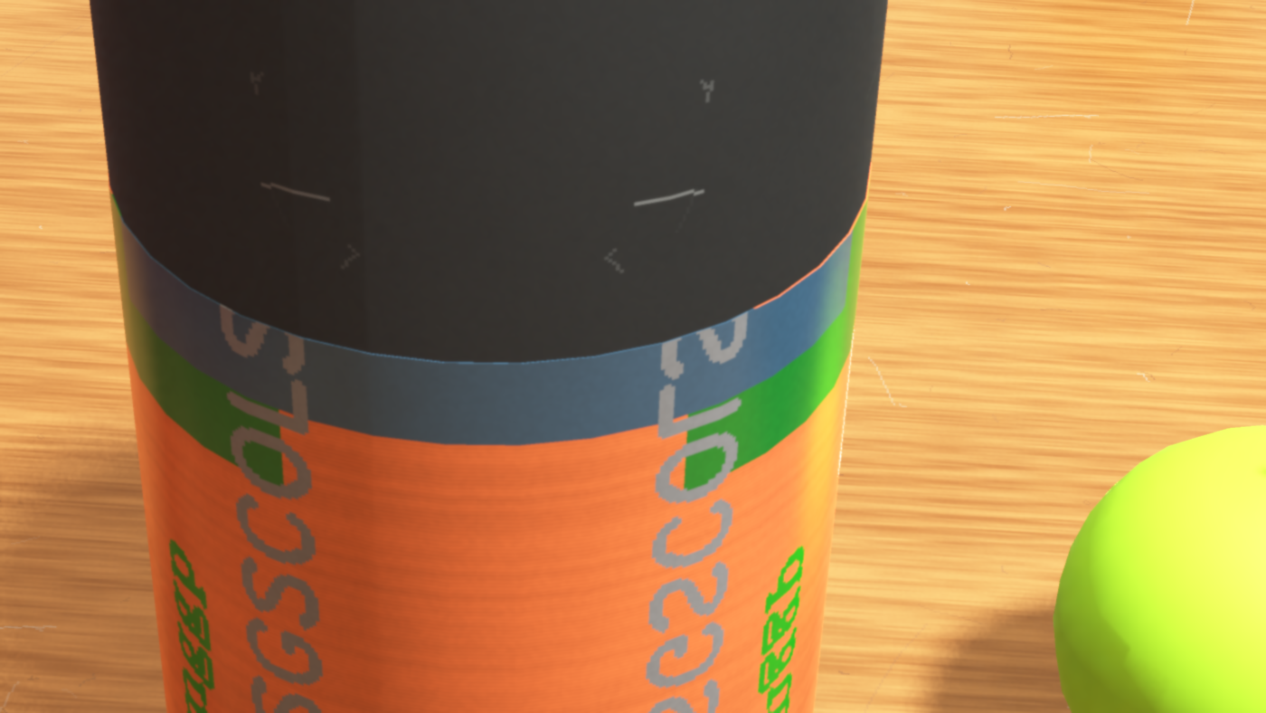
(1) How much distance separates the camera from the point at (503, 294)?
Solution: about 0.208m
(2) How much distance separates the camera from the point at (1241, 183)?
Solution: about 0.530m
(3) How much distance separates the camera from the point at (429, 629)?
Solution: about 0.231m
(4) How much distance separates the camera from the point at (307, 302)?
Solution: about 0.212m
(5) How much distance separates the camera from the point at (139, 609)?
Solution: about 0.406m
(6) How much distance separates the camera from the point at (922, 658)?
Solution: about 0.403m
